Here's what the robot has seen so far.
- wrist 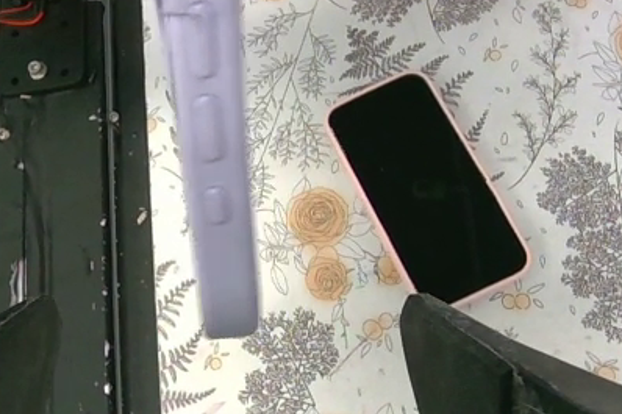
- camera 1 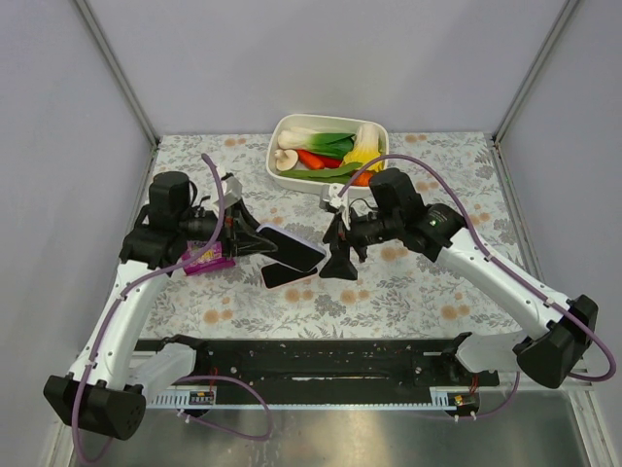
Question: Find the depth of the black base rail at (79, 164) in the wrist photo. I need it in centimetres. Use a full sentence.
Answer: The depth at the black base rail at (79, 164) in the wrist photo is 44.2 cm.

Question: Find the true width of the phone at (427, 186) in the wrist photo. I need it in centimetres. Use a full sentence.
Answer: The width of the phone at (427, 186) in the wrist photo is 7.0 cm.

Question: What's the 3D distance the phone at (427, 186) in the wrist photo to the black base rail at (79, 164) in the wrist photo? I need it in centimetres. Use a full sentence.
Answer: The black base rail at (79, 164) in the wrist photo lies at a distance from the phone at (427, 186) in the wrist photo of about 24.1 cm.

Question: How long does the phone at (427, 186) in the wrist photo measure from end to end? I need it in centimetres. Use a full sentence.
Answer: Measured end to end, the phone at (427, 186) in the wrist photo is approximately 14.6 cm.

